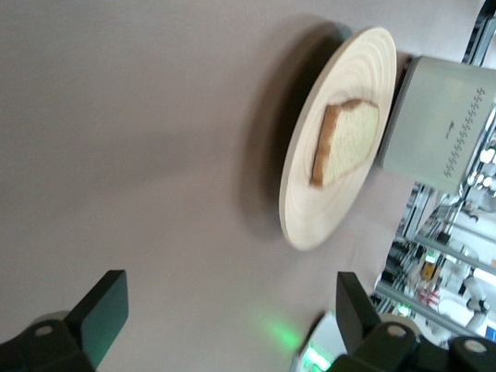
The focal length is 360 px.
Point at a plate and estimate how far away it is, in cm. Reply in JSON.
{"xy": [360, 70], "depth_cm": 47.0}
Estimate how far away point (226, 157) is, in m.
0.338
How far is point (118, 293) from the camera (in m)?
0.143
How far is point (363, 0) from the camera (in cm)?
45.7
